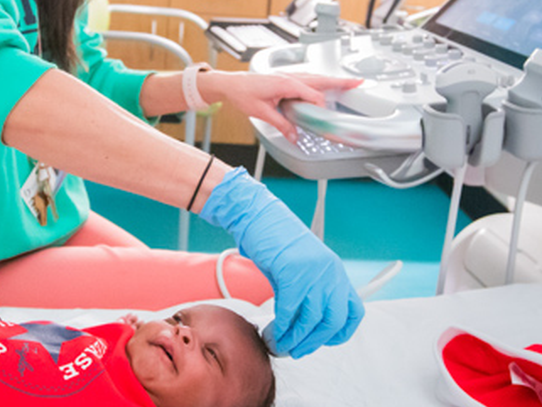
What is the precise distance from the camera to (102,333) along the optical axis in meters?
0.99

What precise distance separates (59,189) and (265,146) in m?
0.37

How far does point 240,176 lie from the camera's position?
0.85 m

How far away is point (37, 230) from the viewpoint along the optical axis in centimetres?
120

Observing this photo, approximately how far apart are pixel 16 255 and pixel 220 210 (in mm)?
476

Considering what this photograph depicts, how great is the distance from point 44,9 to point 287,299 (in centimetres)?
73

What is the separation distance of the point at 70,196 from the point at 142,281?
234 millimetres

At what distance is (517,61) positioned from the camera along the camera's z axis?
1.25m

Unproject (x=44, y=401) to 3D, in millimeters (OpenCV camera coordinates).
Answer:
(-217, 188, 799)

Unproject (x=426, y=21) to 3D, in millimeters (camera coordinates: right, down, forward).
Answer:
(287, -341, 1552)

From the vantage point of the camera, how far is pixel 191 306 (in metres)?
1.01

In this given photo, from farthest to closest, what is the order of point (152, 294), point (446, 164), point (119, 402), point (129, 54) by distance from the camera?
1. point (129, 54)
2. point (152, 294)
3. point (446, 164)
4. point (119, 402)

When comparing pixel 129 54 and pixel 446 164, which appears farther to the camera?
pixel 129 54

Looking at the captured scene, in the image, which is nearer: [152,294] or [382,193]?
[152,294]

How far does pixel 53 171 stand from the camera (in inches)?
49.1

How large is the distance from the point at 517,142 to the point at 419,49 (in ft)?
1.11

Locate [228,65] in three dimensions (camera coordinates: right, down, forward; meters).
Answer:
(-0.18, -0.58, 3.43)

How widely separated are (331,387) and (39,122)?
1.45ft

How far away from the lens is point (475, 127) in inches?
39.6

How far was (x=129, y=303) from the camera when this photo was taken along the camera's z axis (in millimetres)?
1176

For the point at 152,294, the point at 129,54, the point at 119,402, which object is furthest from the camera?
the point at 129,54

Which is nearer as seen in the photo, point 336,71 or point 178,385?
point 178,385

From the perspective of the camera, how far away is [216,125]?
133 inches
